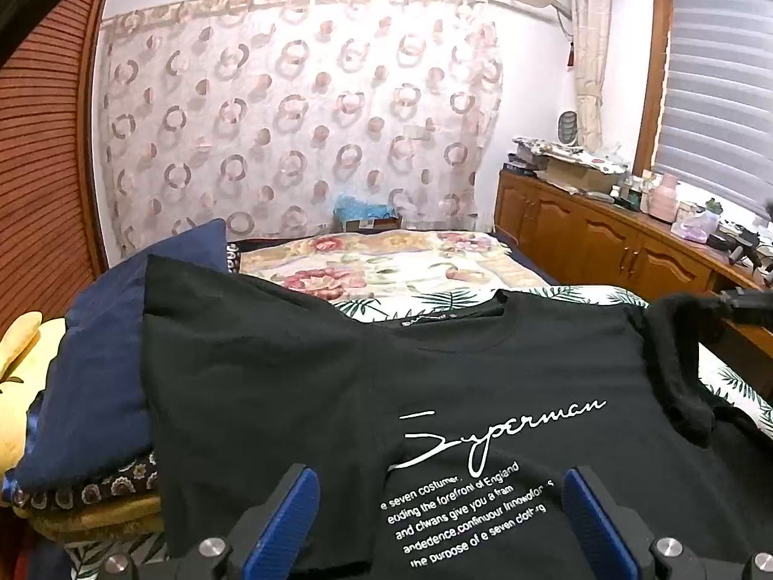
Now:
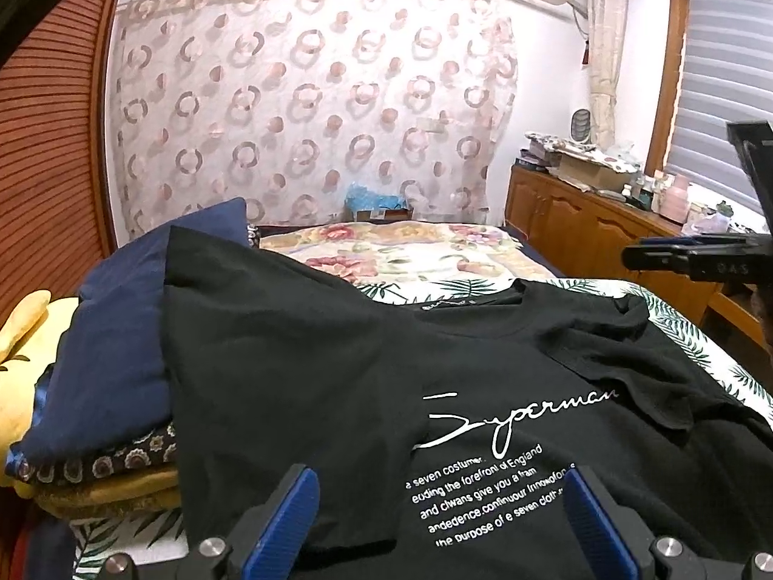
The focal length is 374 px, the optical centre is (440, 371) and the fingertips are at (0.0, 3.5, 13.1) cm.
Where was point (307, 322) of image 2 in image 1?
[284, 347]
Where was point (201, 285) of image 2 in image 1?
[176, 314]
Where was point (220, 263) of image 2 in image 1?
[195, 291]
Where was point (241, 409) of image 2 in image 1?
[218, 437]
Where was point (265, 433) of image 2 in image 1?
[242, 461]
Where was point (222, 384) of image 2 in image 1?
[199, 413]
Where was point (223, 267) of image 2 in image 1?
[198, 295]
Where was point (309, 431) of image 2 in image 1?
[285, 457]
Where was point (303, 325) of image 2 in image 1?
[280, 349]
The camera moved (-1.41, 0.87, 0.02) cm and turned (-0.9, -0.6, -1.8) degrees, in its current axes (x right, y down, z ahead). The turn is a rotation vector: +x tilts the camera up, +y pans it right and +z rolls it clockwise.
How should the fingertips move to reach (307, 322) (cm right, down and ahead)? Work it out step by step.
Same point in image 1: (284, 347)
Lens distortion: too large to triangulate
Estimated depth ≈ 23.3 cm
Right of the camera ≈ -8.7 cm
Down from the camera ≈ -3.2 cm
From the fingertips = (right, down, depth) − fingertips = (-8.7, -3.2, 23.3) − (0.0, 3.5, 13.1) = (-8.7, -6.7, 10.2) cm
Is that point where the fingertips would close? no
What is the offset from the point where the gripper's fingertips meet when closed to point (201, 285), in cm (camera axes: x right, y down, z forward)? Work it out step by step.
Same point in image 1: (176, 314)
Lens distortion: too large to triangulate
Estimated depth ≈ 19.5 cm
Right of the camera ≈ -15.0 cm
Down from the camera ≈ -5.3 cm
From the fingertips = (right, down, depth) − fingertips = (-15.0, -5.3, 19.5) − (0.0, 3.5, 13.1) = (-15.0, -8.8, 6.4) cm
Is that point where the fingertips would close? no
